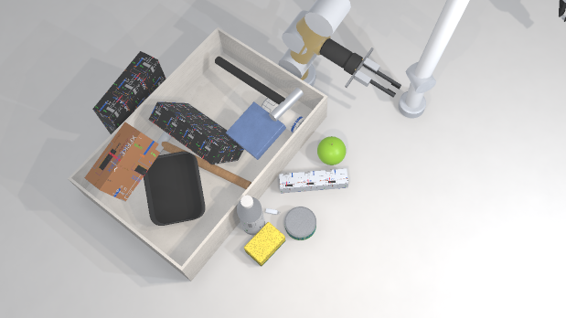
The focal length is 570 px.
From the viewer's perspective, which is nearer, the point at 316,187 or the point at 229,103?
the point at 316,187

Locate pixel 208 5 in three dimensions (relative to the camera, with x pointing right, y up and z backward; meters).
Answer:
(-0.244, 0.507, -1.864)

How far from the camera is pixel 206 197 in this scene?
158.6 centimetres

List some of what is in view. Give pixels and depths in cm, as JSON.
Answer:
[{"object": "box", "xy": [123, 163], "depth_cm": 142.4}, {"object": "bottle", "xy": [250, 215], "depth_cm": 141.4}, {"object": "sponge", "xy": [264, 243], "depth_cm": 148.7}, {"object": "can", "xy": [300, 223], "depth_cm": 151.1}]

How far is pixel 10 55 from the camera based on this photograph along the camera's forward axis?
5.953 feet

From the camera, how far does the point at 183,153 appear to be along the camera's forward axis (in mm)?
1566

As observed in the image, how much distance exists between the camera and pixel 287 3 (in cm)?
185.3

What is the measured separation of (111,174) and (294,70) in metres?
0.574

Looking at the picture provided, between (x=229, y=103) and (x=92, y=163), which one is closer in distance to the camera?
(x=92, y=163)

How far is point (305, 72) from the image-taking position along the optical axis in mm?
1664

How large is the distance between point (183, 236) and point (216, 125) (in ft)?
1.047

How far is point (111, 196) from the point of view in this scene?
1600mm

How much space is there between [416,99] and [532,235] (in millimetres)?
476

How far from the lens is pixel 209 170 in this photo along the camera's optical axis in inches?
62.90

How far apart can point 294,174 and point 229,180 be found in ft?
0.602

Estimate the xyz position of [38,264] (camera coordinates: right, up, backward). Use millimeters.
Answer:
(-642, -277, -1535)

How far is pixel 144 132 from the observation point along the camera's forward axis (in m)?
1.669
